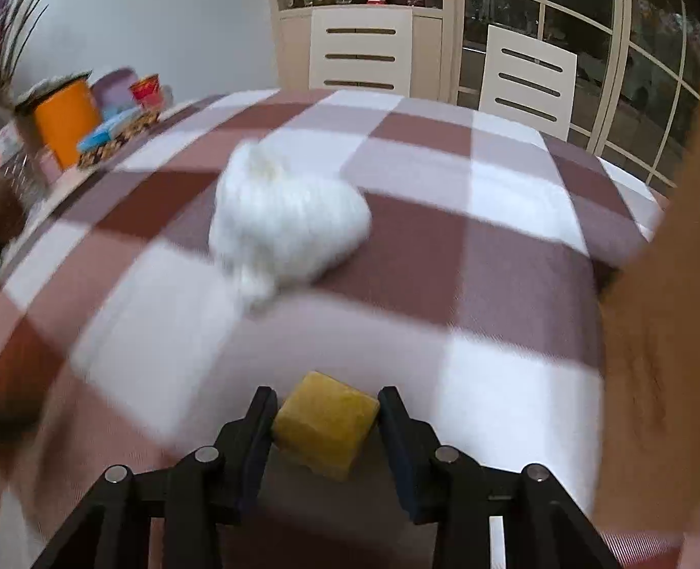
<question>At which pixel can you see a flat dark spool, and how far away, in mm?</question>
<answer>I can't see the flat dark spool here.</answer>
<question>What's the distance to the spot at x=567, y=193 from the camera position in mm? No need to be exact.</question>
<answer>Maybe 245 mm.</answer>
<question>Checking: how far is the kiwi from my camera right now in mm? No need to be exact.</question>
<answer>This photo doesn't show any kiwi.</answer>
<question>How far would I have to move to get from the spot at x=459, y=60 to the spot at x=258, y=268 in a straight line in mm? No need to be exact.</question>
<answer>About 1263 mm apart.</answer>
